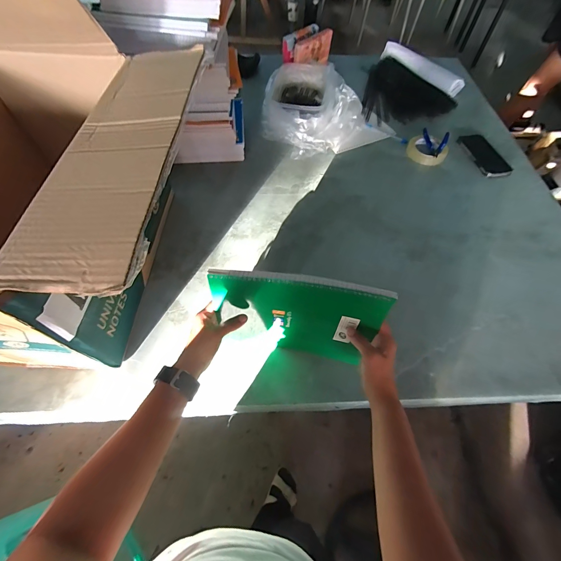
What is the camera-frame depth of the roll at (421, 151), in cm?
81.4
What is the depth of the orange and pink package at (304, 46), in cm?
94.5
